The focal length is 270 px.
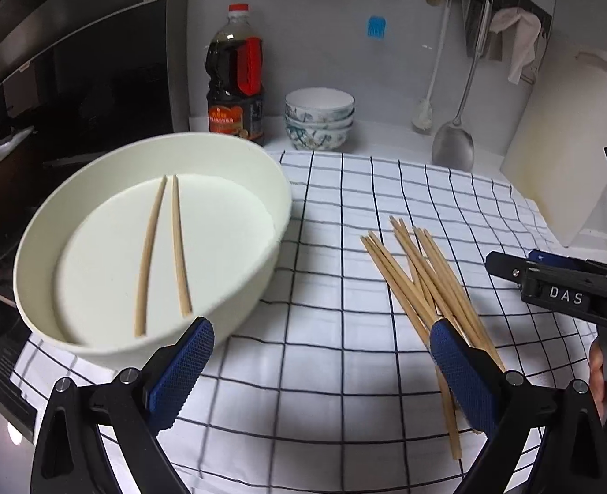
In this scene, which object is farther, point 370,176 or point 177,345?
point 370,176

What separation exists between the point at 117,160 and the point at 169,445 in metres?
0.322

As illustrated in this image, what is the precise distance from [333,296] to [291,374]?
8.3cm

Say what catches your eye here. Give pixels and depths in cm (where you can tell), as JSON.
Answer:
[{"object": "dark sauce bottle", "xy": [236, 76], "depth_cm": 34.6}, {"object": "checked cloth", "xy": [344, 258], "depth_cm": 28.0}, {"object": "metal spatula", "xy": [454, 134], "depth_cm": 40.2}, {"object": "white cutting board", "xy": [574, 134]}, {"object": "cream oval basin", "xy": [252, 196], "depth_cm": 30.4}]

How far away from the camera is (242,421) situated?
156mm

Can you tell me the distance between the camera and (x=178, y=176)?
32.8 cm

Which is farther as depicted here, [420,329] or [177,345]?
[420,329]

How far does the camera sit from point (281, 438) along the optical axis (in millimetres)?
150

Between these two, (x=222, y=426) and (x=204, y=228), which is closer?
(x=222, y=426)

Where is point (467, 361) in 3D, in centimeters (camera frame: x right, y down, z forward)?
(5.3, 3.8, 7.2)

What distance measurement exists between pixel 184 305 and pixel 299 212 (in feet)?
0.596

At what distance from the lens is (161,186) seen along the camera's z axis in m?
0.306

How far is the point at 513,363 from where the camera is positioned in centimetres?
18.8

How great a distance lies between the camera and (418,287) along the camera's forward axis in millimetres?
252

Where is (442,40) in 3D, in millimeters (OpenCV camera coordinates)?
(247, -379, 338)

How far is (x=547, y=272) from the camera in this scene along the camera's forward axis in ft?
0.340

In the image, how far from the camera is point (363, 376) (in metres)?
0.191

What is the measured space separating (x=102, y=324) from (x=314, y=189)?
0.301 m
